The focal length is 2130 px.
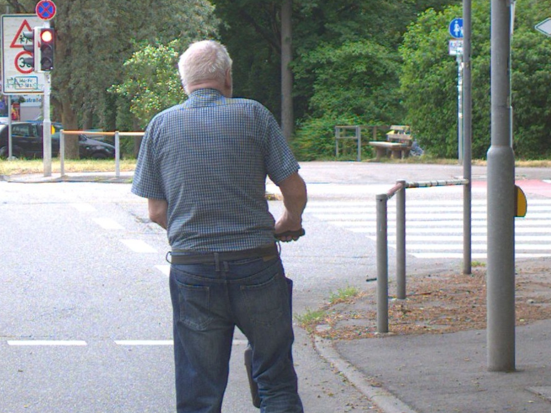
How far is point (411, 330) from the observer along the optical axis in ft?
49.4

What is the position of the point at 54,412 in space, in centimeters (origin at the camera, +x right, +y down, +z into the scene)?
(-116, 108, 1121)

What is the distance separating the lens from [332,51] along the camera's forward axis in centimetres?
6160

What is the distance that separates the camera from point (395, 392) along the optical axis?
1200 centimetres

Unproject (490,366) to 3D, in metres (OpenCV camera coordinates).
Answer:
(1.31, 0.97, 13.11)

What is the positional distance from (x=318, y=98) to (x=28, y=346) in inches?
2006

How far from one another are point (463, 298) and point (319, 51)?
1749 inches

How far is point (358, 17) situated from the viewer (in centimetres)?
6289

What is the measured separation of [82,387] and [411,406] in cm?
201

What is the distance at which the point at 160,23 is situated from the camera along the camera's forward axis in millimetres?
52855

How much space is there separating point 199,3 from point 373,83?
10.2 m

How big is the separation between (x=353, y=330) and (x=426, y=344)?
97 cm

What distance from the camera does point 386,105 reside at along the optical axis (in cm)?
6007

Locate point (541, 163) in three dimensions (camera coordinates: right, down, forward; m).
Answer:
(5.20, -0.85, 42.19)

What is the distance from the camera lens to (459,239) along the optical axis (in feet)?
80.7

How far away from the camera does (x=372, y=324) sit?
1576cm

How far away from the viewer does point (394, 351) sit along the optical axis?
1405cm

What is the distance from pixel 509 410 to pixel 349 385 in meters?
1.74
